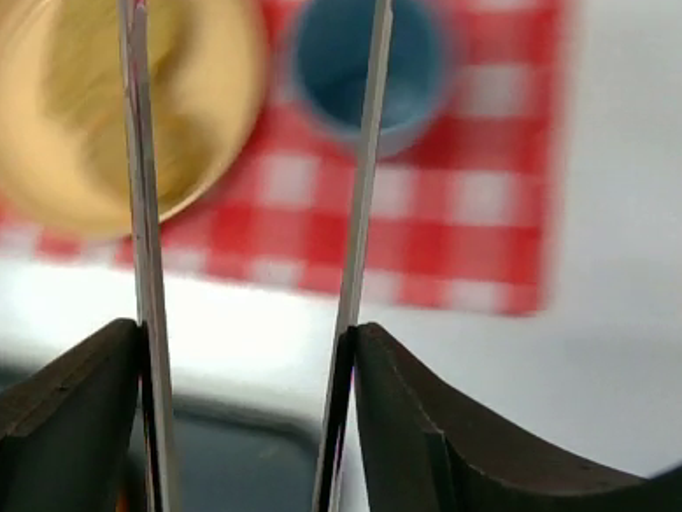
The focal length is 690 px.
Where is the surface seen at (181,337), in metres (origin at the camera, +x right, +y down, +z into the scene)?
(-0.099, 0.051, 0.421)

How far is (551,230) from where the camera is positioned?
0.403 meters

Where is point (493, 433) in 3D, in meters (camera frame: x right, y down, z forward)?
(0.019, 0.022, 0.089)

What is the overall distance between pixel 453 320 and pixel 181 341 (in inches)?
6.49

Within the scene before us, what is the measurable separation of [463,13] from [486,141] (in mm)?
79

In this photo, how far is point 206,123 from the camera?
0.416m

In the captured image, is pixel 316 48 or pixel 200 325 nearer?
pixel 316 48

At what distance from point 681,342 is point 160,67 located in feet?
1.125

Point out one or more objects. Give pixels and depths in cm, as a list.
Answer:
- plate [2, 79]: 43.1 cm

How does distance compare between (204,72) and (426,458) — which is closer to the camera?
(426,458)

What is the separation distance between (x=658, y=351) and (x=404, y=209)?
0.525 ft

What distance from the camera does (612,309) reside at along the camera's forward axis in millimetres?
401

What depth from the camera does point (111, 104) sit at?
409 millimetres

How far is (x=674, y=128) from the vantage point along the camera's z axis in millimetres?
406

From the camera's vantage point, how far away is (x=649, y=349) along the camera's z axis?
398 millimetres

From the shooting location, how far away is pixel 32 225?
0.417 meters

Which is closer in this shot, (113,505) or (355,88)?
(113,505)

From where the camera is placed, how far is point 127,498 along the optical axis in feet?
1.348
